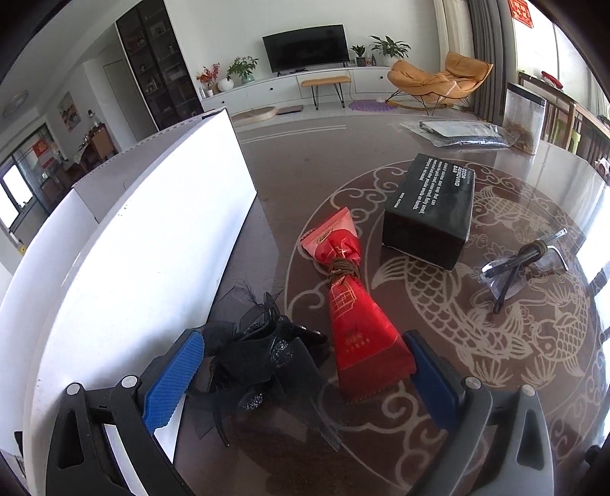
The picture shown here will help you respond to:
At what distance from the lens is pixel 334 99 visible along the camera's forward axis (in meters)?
2.040

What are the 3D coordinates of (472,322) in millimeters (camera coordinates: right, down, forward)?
(112, 37, 118)

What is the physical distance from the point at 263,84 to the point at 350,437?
113.32 inches

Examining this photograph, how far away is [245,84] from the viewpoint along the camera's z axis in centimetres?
207.2

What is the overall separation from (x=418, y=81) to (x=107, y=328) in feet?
6.721

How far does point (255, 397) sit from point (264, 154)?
1.024 ft

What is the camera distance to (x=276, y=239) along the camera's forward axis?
7.70 inches

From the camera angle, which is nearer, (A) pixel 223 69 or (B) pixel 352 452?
(B) pixel 352 452

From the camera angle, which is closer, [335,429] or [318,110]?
[335,429]

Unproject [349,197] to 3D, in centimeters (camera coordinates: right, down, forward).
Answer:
(4.7, -6.4, 21.3)

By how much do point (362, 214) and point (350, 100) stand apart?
258.7cm

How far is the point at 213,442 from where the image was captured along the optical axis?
104mm

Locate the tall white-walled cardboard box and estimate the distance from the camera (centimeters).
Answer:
(126, 260), 9.0 centimeters

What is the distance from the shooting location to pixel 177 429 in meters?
0.108

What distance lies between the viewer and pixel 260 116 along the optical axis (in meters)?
2.048

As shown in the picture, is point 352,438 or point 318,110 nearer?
point 352,438

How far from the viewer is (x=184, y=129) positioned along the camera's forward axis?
0.551ft

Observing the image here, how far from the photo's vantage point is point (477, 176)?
0.203m
